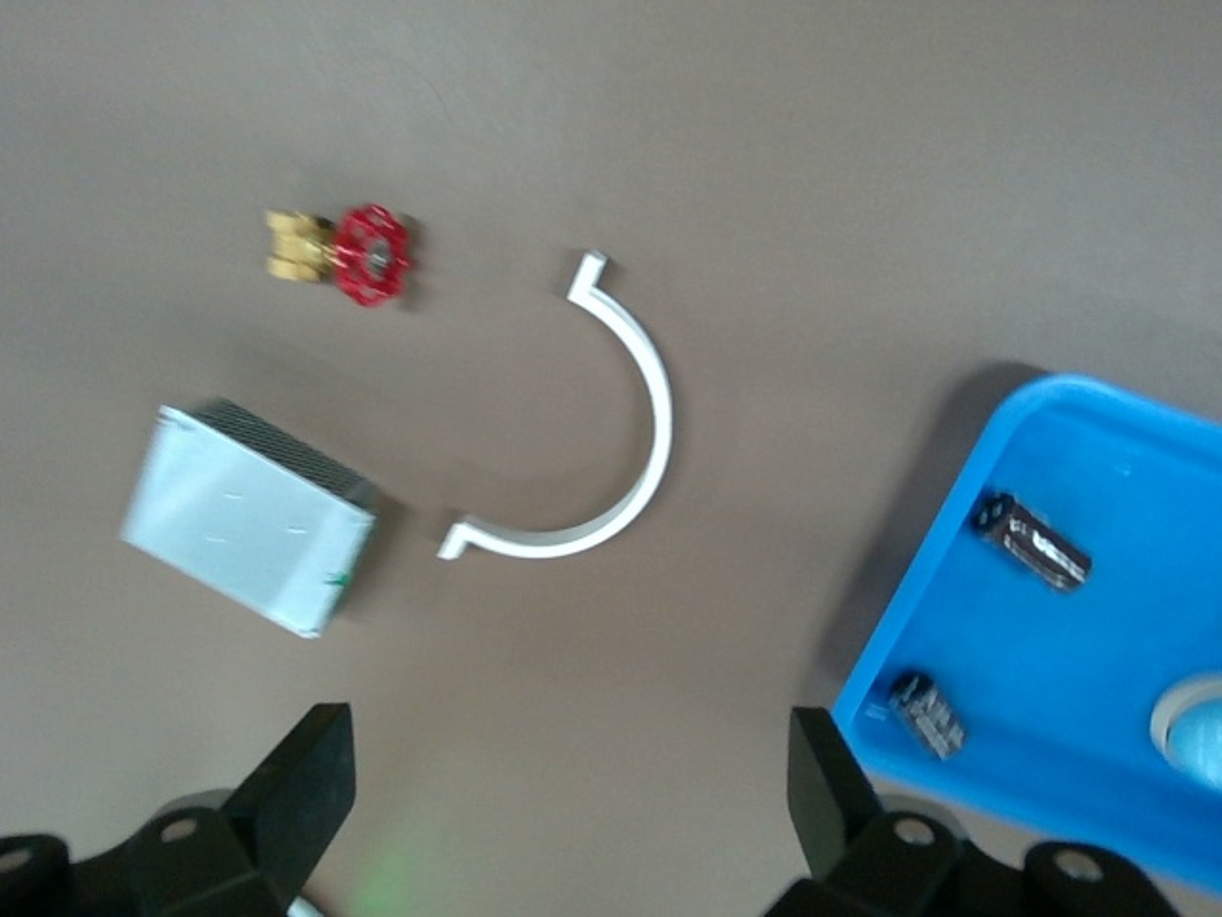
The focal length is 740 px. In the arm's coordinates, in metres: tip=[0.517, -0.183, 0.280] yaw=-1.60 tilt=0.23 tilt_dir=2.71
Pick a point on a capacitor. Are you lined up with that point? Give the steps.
Capacitor: pixel (1032, 541)
Where the gripper would land: (641, 431)
Error right in the image ≈ 0.217 m
Error up in the image ≈ -0.057 m
Image right, in the arm's axes = (cos(yaw), sin(yaw)) = (cos(-1.60), sin(-1.60)) = (-0.029, -1.000)
Image up, in the arm's axes = (-sin(yaw), cos(yaw)) = (1.000, -0.029)
Move = error right × image right + error up × image up = 0.217 × (-0.029, -1.000) + (-0.057) × (1.000, -0.029) = (-0.063, -0.215) m
Goal = tip + move = (0.517, -0.183) + (-0.063, -0.215) = (0.454, -0.398) m
Length of the move = √((-0.063)² + (-0.215)²) = 0.224 m
Lined up (within 0.02 m)? 0.224 ≥ 0.02, so no
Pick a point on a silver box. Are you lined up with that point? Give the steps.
Silver box: pixel (251, 518)
Where the gripper would land: (641, 431)
Error right in the image ≈ -0.228 m
Error up in the image ≈ -0.043 m
Image right, in the arm's axes = (cos(yaw), sin(yaw)) = (cos(-1.60), sin(-1.60)) = (-0.029, -1.000)
Image up, in the arm's axes = (-sin(yaw), cos(yaw)) = (1.000, -0.029)
Move = error right × image right + error up × image up = -0.228 × (-0.029, -1.000) + (-0.043) × (1.000, -0.029) = (-0.036, 0.229) m
Goal = tip + move = (0.517, -0.183) + (-0.036, 0.229) = (0.481, 0.046) m
Length of the move = √((-0.036)² + 0.229²) = 0.232 m
Lined up (within 0.02 m)? 0.232 ≥ 0.02, so no
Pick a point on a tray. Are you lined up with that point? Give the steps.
Tray: pixel (1070, 652)
Where the gripper would land: (641, 431)
Error right in the image ≈ 0.262 m
Error up in the image ≈ -0.141 m
Image right, in the arm's axes = (cos(yaw), sin(yaw)) = (cos(-1.60), sin(-1.60)) = (-0.029, -1.000)
Image up, in the arm's axes = (-sin(yaw), cos(yaw)) = (1.000, -0.029)
Move = error right × image right + error up × image up = 0.262 × (-0.029, -1.000) + (-0.141) × (1.000, -0.029) = (-0.149, -0.258) m
Goal = tip + move = (0.517, -0.183) + (-0.149, -0.258) = (0.368, -0.441) m
Length of the move = √((-0.149)² + (-0.258)²) = 0.298 m
Lined up (within 0.02 m)? 0.298 ≥ 0.02, so no
